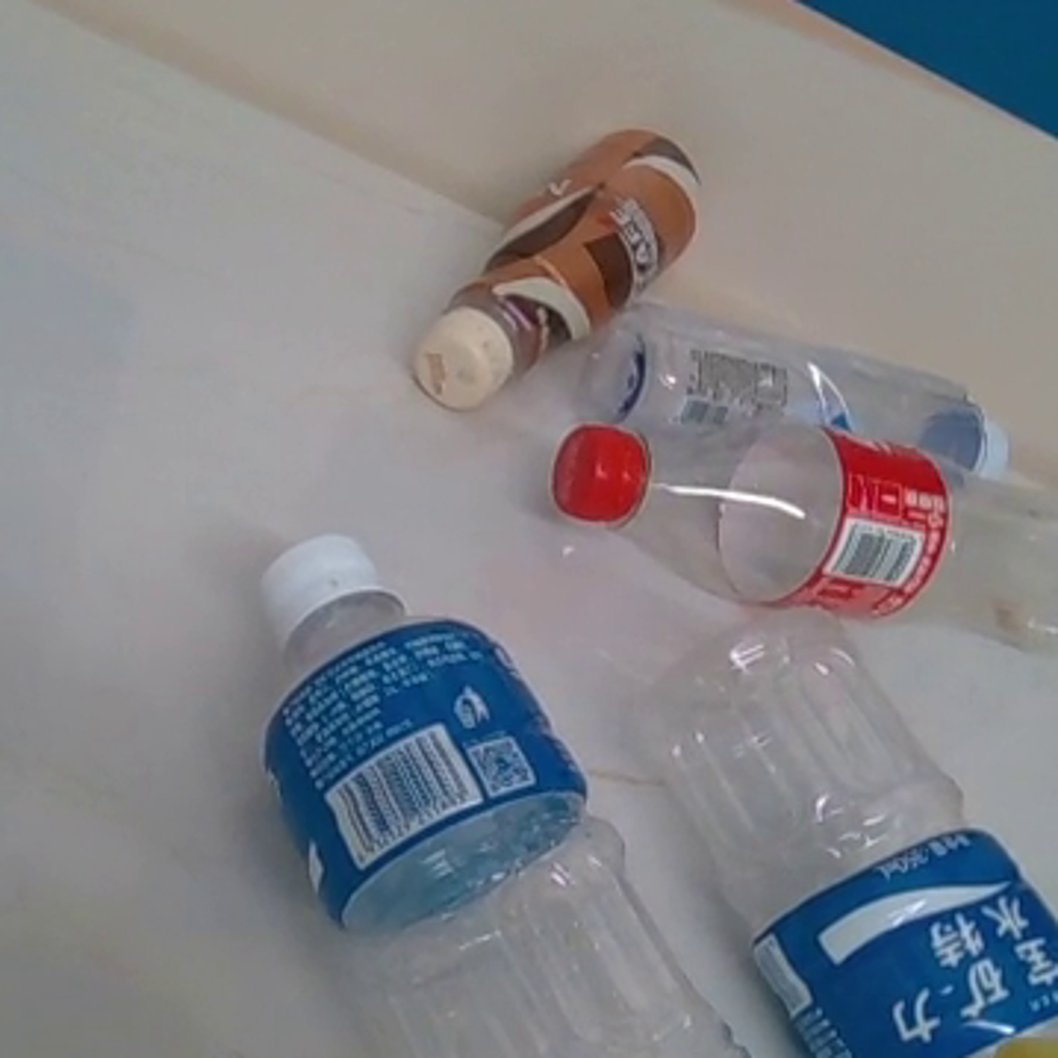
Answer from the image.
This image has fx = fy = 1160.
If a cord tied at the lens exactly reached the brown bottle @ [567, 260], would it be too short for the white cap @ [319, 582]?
no
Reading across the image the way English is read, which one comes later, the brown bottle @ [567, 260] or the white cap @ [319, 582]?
the brown bottle
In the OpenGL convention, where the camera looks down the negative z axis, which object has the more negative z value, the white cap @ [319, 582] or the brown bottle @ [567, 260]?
the brown bottle
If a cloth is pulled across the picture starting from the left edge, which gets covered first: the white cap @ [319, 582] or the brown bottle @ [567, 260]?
the white cap
